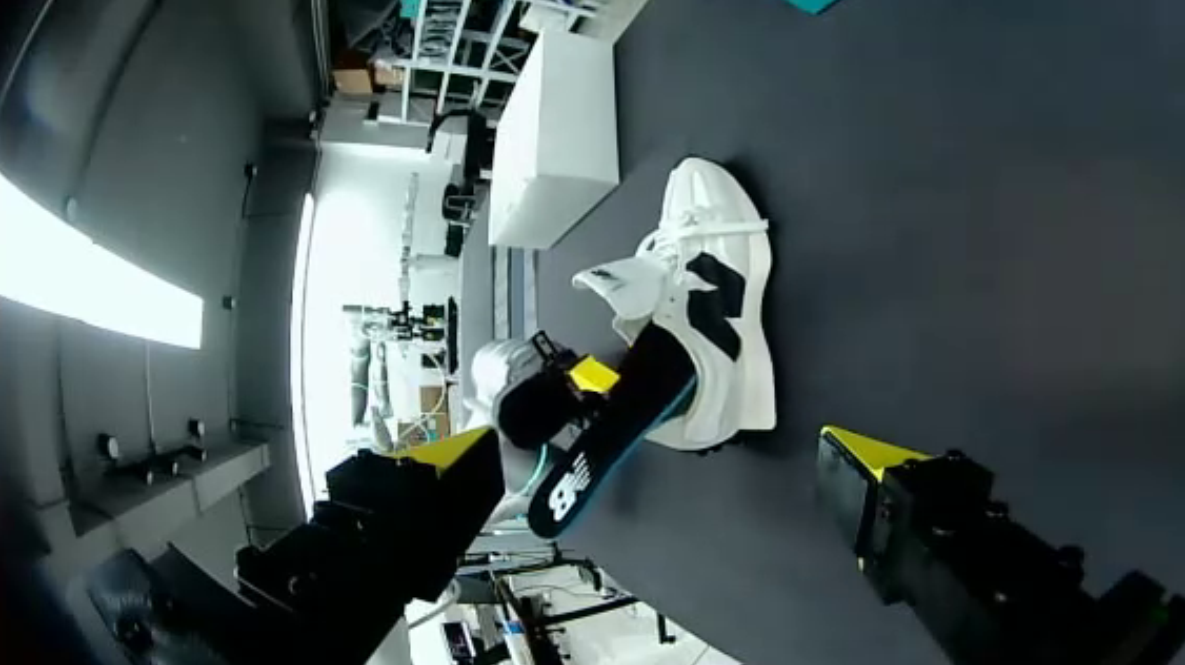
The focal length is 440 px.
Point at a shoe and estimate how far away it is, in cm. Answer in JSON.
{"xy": [697, 276], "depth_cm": 38.9}
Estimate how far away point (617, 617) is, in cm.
227.6
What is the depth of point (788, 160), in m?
0.39
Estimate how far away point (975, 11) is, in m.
0.22
